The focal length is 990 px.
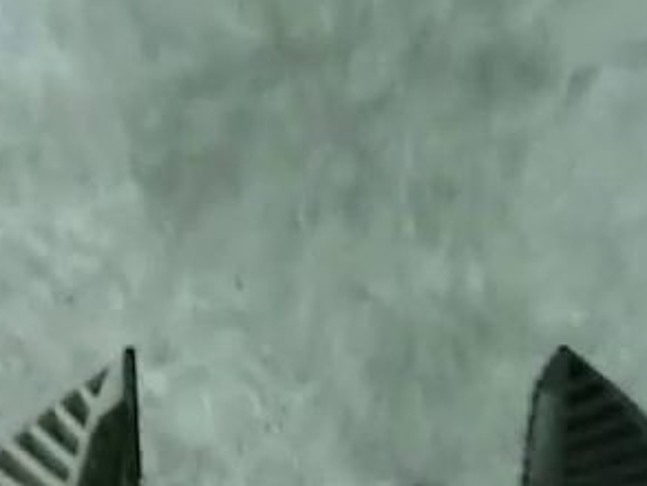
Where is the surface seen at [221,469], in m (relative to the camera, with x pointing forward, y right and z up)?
(0.177, -0.018, -0.040)

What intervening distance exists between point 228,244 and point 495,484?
0.062m

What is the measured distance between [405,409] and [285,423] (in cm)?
2.1

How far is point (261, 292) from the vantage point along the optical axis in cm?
17.7

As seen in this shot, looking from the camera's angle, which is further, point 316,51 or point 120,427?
point 316,51

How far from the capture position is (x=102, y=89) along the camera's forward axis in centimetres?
17.5

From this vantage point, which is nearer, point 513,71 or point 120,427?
point 120,427

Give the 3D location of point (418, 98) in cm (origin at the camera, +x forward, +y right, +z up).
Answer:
(17.7, 1.7, 2.6)

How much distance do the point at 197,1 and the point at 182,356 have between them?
6.3 cm

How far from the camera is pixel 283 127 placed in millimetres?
176

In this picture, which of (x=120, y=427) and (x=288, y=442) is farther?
(x=288, y=442)

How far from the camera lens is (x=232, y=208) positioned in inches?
6.94

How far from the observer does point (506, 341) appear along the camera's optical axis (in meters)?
0.178

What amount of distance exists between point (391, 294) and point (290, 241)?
2.0cm

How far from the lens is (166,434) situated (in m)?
0.176

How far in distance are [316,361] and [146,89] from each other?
5.7 centimetres

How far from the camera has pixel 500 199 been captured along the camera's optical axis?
0.584 feet

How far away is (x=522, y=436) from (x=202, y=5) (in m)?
0.094

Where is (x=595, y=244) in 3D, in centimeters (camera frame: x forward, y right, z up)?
(17.9, 4.7, 0.0)

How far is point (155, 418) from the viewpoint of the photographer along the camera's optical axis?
0.176m

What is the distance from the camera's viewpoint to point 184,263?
0.578ft
